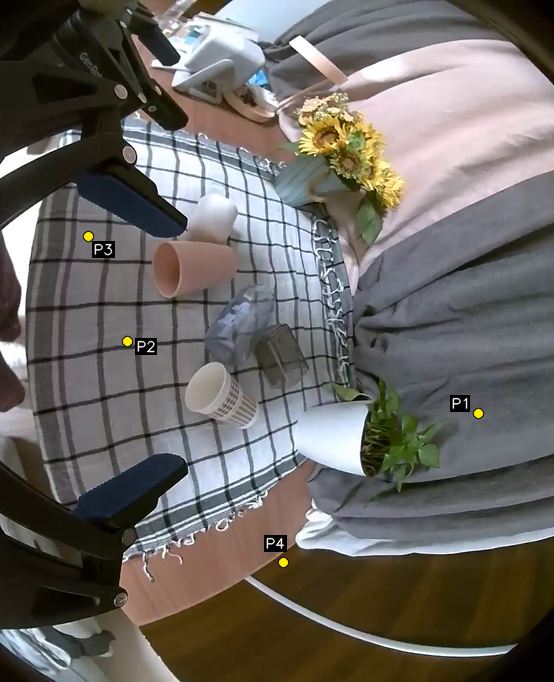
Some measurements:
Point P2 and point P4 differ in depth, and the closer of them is point P2.
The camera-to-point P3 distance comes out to 26.8 cm.
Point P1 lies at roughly 34.6 cm from the camera.
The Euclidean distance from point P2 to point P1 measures 58.3 cm.
